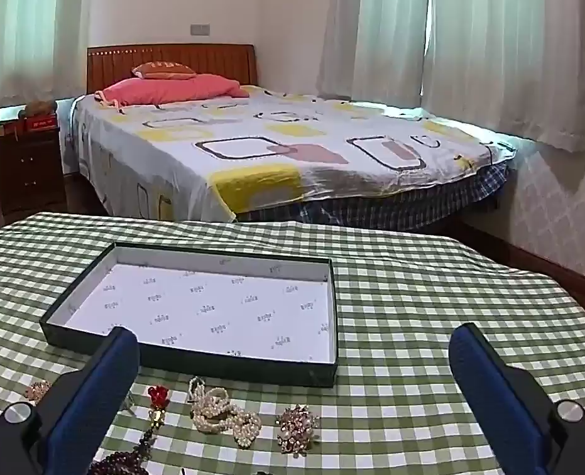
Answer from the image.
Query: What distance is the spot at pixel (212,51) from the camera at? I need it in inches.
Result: 106.0in
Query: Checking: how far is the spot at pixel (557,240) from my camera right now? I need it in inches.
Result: 57.8in
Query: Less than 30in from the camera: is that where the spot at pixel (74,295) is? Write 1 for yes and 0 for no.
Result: 1
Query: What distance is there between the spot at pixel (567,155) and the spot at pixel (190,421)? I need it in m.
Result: 1.735m
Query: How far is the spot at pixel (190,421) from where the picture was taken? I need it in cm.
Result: 31.4cm
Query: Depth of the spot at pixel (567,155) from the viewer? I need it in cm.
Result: 134.3cm
